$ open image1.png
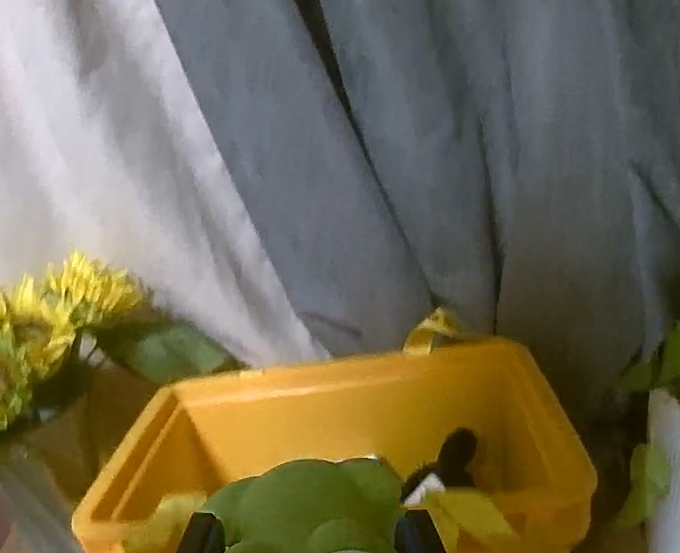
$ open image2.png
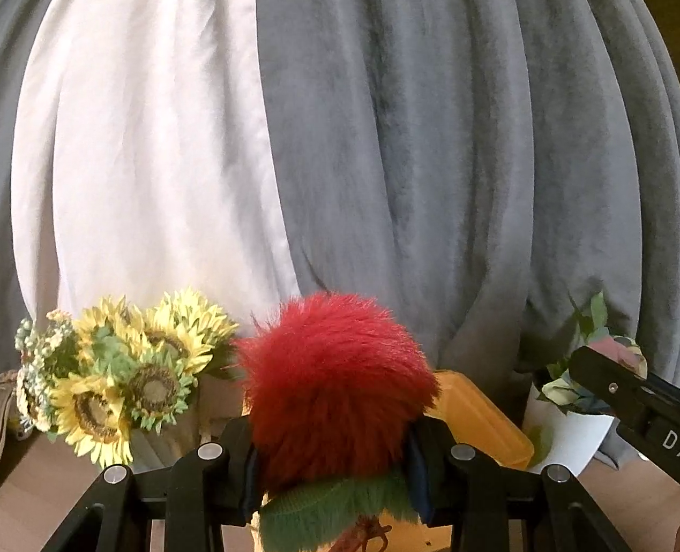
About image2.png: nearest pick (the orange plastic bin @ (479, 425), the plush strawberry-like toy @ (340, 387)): the plush strawberry-like toy
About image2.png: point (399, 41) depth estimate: 0.325 m
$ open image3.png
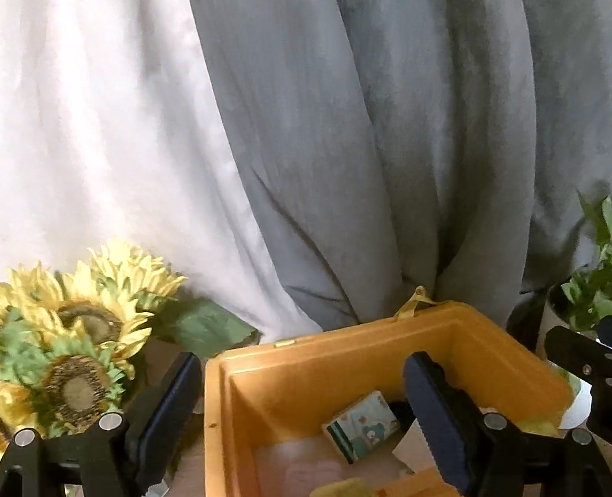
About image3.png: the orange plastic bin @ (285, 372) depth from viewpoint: 0.309 m
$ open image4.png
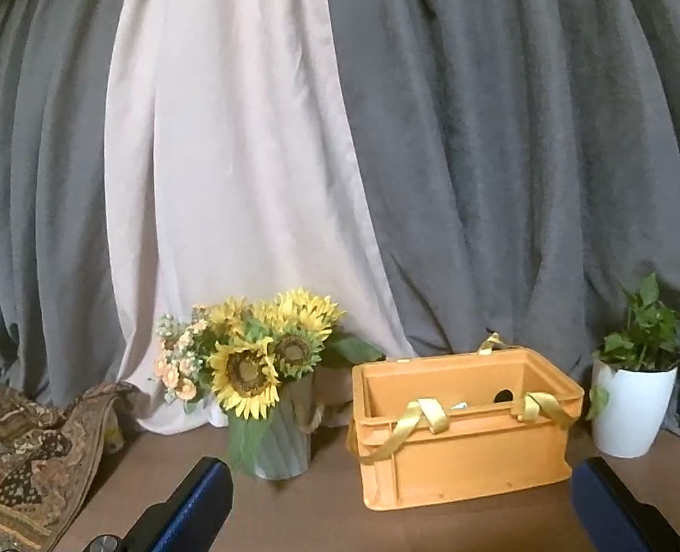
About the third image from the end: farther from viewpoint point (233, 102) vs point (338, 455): point (233, 102)
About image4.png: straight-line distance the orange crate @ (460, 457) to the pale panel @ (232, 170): 0.542 m
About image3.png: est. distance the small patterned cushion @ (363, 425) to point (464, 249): 0.219 m
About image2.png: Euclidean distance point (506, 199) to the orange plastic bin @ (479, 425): 0.270 m
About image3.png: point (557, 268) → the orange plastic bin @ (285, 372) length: 0.415 m
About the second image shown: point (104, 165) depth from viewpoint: 0.345 m
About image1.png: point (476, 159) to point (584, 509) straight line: 0.267 m
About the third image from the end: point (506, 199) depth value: 0.348 m
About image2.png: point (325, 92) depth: 0.355 m
